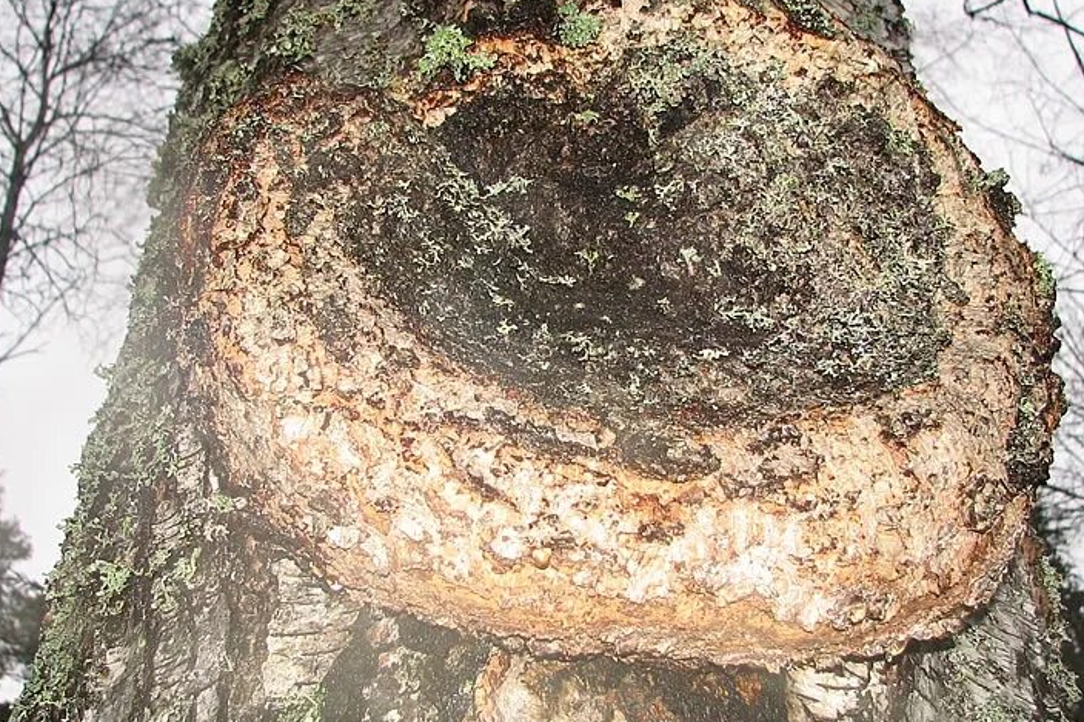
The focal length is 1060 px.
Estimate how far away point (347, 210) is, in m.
0.424
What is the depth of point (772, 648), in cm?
38.5
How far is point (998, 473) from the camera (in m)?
0.411
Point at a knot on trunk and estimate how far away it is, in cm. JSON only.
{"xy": [628, 333], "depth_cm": 44.7}
